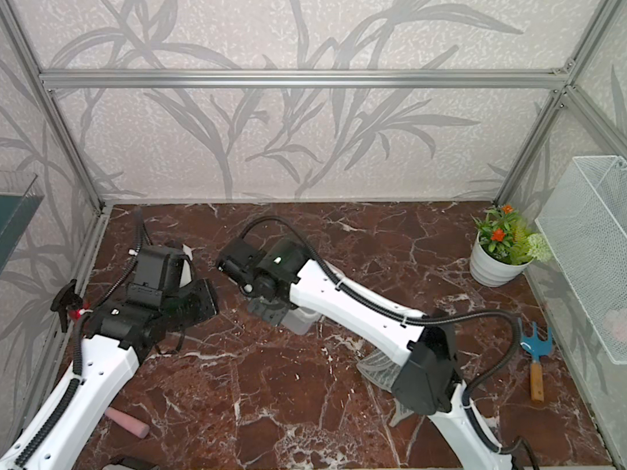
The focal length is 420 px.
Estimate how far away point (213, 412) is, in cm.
85.9
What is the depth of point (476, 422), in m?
0.61
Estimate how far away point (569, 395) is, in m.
0.88
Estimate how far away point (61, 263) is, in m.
1.09
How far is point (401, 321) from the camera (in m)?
0.55
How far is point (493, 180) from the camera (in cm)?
121.8
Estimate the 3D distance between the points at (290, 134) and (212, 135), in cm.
20.1
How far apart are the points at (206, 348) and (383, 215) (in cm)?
61.0
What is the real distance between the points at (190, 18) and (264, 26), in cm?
15.4
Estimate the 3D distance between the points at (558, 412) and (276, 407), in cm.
56.9
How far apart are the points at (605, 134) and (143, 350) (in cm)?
94.5
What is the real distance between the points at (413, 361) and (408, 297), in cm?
54.4
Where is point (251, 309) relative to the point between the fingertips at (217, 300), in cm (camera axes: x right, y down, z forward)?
6.6, 1.2, -2.9
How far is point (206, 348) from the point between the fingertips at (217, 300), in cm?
20.7
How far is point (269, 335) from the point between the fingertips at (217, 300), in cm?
22.2
